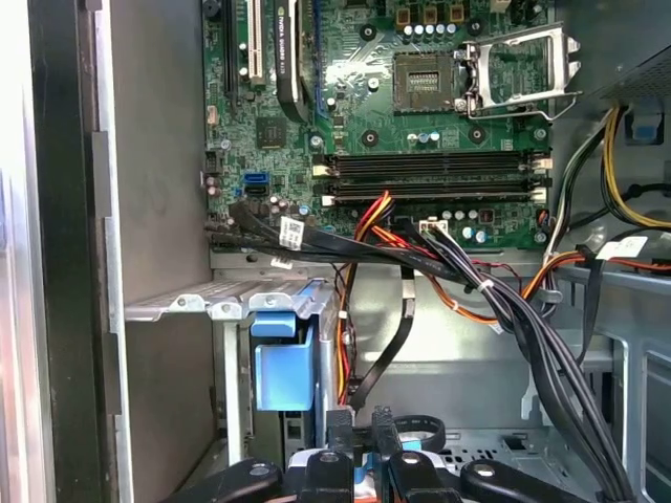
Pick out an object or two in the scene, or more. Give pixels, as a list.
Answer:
- flat black wire [390, 351]

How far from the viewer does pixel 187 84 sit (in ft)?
0.910

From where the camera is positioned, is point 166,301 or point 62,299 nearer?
point 62,299

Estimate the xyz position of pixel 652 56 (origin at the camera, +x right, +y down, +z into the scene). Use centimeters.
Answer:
(15.2, -9.5, 19.6)

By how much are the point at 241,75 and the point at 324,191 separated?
10.0 cm

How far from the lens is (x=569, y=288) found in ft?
0.870

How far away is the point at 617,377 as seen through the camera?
288mm

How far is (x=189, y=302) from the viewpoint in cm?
16.5

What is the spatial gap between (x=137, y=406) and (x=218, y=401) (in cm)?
12.3

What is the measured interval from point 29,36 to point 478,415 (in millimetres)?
343

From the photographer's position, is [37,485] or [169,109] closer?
[37,485]

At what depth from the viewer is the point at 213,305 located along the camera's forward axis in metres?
0.164

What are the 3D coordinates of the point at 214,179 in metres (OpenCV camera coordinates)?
(-0.084, -0.054, 0.295)

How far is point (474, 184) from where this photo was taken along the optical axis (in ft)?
0.932

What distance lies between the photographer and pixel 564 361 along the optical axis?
21.2 centimetres

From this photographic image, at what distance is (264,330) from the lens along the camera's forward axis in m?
0.161

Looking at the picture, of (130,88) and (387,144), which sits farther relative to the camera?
(387,144)

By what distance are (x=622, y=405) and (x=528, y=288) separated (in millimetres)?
83
